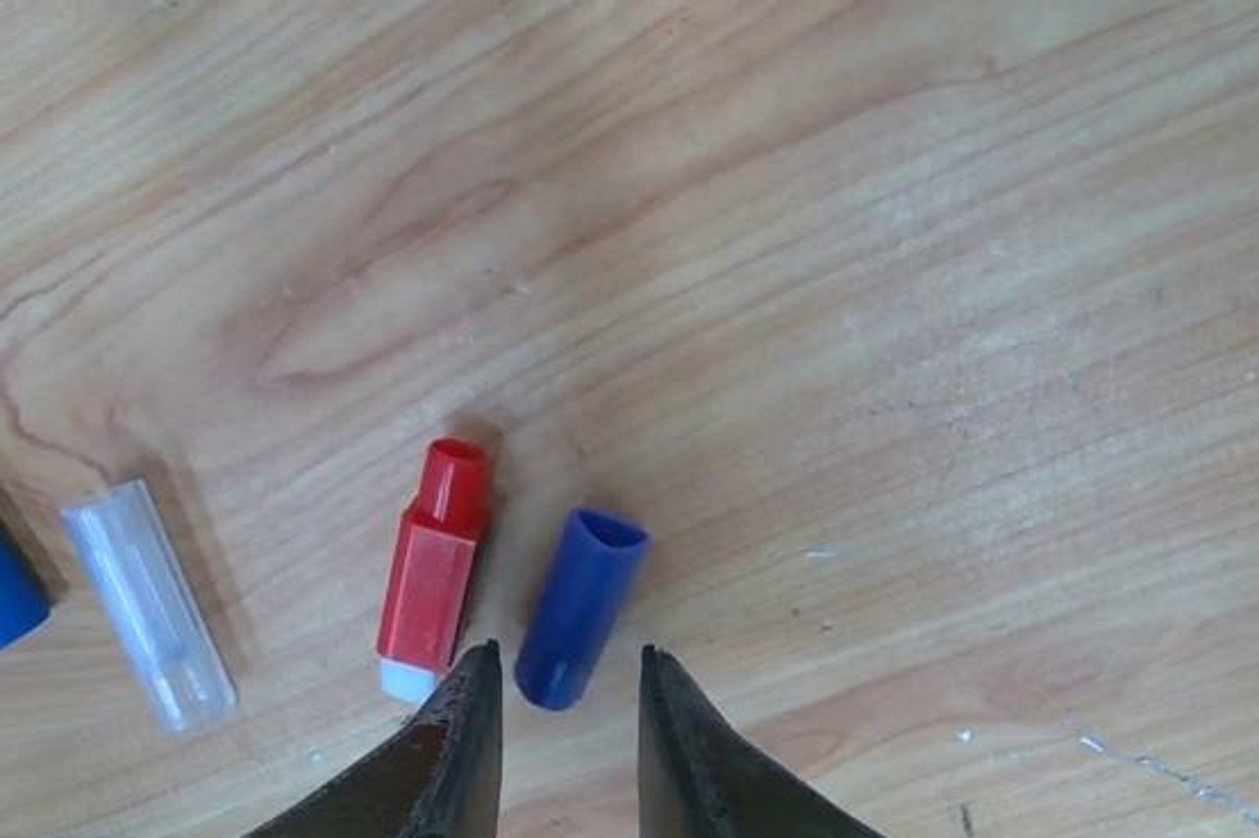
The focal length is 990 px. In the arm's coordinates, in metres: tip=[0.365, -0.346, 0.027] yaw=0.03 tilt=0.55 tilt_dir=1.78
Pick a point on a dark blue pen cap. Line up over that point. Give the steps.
Dark blue pen cap: pixel (582, 605)
Going straight down, the gripper lands at: (572, 665)
Gap right in the image ≈ 0.002 m
Gap up in the image ≈ 0.010 m
Image right, in the arm's axes = (cos(yaw), sin(yaw)) = (cos(0.03), sin(0.03)) = (1.000, 0.030)
Image up, in the arm's axes = (-sin(yaw), cos(yaw)) = (-0.030, 1.000)
Move = gap right × image right + gap up × image up = 0.002 × (1.000, 0.030) + 0.010 × (-0.030, 1.000) = (0.002, 0.010) m
Goal = tip + move = (0.365, -0.346) + (0.002, 0.010) = (0.367, -0.336) m
Distance to move = √(0.002² + 0.010²) = 0.010 m
Already lined up (within 0.02 m)? 0.010 < 0.02, so yes
